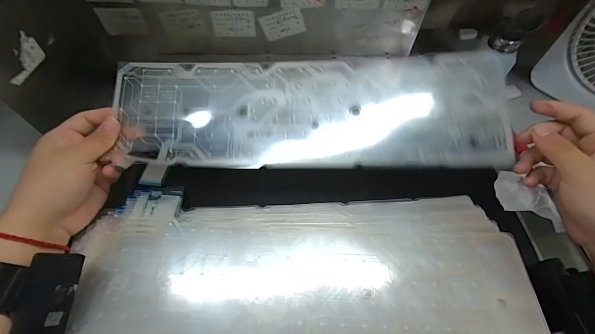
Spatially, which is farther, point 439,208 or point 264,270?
point 439,208

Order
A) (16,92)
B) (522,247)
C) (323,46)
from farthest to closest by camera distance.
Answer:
(323,46) > (522,247) > (16,92)

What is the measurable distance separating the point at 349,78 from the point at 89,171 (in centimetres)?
28.5

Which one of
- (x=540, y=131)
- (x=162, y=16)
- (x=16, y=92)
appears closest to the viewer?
(x=540, y=131)

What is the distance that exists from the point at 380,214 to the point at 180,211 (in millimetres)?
232

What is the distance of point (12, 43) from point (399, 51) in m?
0.483

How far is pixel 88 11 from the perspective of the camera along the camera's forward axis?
0.406 metres

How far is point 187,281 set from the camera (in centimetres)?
27.6

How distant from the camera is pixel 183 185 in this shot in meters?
0.352

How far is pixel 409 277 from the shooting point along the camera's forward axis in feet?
0.919

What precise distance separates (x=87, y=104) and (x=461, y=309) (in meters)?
0.547

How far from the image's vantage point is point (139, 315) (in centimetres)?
25.9

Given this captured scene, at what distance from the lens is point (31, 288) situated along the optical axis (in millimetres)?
237

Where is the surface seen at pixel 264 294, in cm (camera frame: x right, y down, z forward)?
(-3.1, 11.9, 27.1)

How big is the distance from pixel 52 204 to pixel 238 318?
0.193 m

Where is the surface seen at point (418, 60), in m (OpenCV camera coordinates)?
(0.137, -0.120, 0.321)

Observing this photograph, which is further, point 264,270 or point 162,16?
point 162,16

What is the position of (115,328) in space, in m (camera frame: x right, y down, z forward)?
(-0.156, 0.139, 0.253)

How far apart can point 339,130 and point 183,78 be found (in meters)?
0.186

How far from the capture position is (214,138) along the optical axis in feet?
1.043

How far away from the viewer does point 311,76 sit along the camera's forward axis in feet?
1.071

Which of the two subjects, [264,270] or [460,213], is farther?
[460,213]

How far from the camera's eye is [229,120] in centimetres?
32.1
